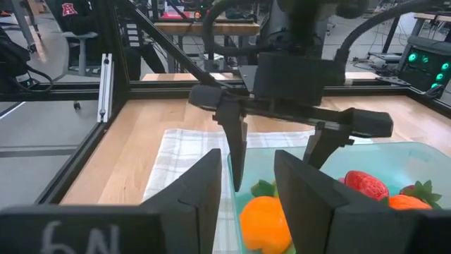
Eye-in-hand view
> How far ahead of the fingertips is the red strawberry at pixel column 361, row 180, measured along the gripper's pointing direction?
The red strawberry at pixel column 361, row 180: 5 inches.
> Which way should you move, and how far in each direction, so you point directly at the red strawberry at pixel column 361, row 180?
About 5 inches right and 3 inches down.
